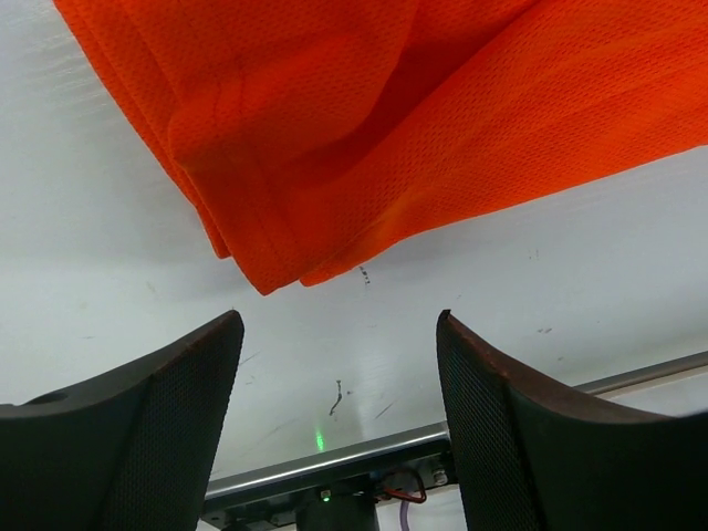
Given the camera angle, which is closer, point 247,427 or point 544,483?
point 544,483

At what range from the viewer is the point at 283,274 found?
14.5 cm

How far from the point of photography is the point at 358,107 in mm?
113

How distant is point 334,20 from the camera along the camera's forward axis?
0.102 meters

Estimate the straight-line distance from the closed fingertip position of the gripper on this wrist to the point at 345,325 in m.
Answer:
0.060

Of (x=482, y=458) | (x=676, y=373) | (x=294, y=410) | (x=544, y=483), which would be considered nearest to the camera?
(x=544, y=483)

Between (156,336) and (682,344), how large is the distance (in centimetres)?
31.6

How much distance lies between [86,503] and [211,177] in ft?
0.267

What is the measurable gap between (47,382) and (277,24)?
195 mm

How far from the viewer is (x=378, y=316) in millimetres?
207

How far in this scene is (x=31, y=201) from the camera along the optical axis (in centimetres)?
13.7

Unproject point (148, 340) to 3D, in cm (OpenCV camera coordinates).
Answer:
(-9.1, 3.1, 19.2)

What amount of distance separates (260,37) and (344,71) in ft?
0.071

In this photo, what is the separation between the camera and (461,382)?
109 mm

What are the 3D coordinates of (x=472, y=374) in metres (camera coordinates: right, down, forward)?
(0.027, 0.024, 0.098)

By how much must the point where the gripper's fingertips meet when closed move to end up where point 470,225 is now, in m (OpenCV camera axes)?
(0.053, -0.035, 0.026)

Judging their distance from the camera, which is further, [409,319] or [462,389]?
[409,319]

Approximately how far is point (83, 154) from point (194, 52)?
5.2 centimetres

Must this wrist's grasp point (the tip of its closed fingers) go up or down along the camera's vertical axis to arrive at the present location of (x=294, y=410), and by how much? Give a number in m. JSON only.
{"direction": "down", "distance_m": 0.067}

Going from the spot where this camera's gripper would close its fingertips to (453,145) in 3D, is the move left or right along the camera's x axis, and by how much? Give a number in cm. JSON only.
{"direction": "right", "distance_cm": 3.4}

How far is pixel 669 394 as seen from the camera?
31.2 centimetres

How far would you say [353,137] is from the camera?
12.4 centimetres

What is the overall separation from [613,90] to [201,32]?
0.114 m

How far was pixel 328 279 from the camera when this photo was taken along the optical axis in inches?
6.75

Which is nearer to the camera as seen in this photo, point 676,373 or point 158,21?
point 158,21

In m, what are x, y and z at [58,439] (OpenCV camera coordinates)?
(-0.039, 0.022, 0.057)

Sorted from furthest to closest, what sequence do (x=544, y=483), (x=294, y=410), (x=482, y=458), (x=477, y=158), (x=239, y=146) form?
(x=294, y=410), (x=477, y=158), (x=239, y=146), (x=482, y=458), (x=544, y=483)
